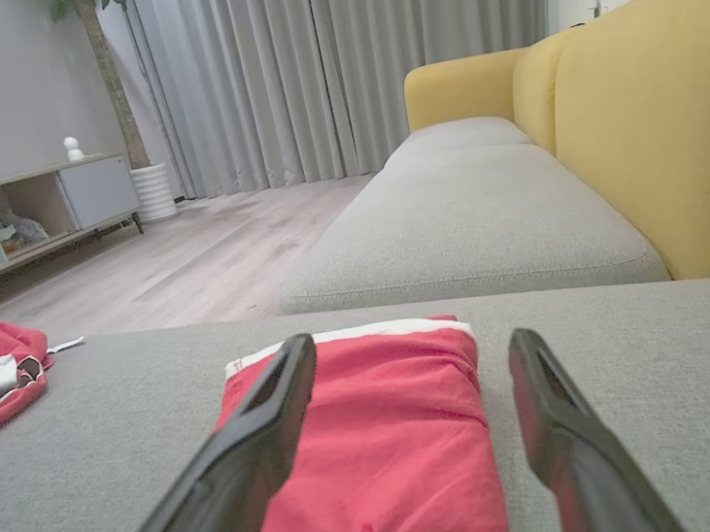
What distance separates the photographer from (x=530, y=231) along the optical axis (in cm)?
68.4

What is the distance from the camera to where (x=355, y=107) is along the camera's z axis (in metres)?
3.757

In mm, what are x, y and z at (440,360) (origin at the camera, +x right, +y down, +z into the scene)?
(47, 53, 260)

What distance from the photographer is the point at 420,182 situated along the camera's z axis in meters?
1.128

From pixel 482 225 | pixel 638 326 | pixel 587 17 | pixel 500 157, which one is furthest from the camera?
pixel 587 17

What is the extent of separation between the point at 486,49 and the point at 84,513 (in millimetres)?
3739

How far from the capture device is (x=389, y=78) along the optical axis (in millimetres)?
3637

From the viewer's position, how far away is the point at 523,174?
1.043 m

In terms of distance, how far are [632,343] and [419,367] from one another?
0.179 meters

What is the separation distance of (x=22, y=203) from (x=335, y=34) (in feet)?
7.456

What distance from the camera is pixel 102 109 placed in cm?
346.7

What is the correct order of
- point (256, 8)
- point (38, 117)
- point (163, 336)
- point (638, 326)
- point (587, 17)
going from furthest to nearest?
point (256, 8)
point (38, 117)
point (587, 17)
point (163, 336)
point (638, 326)

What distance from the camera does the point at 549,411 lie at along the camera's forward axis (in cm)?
7.7

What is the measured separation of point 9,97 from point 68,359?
2.933m

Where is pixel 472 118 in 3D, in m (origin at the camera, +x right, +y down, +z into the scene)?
(0.625, -0.777, 2.569)

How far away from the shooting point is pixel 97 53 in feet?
10.657

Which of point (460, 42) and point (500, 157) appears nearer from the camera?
point (500, 157)

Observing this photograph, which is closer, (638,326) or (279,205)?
(638,326)

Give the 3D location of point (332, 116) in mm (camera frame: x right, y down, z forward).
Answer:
(-160, -1136, 3812)

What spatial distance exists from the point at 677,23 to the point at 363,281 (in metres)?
0.542

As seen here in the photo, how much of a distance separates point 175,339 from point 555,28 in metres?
3.216

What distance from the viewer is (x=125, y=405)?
393 mm
